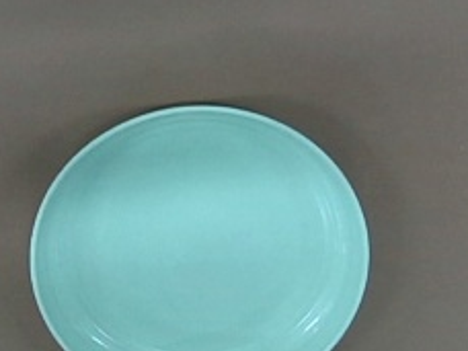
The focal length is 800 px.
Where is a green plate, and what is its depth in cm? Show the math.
Pixel: (200, 243)
Edges: (31, 256), (368, 256)
Size in the image = 368 - 31 = 337 px
Actual size ≈ 19.6 cm
Depth = focal length * actual size / size in the image = 800 * 19.6 / 337 = 46.5 cm
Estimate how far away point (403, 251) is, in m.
0.49
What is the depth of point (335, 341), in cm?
48.2
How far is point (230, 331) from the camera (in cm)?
49.7
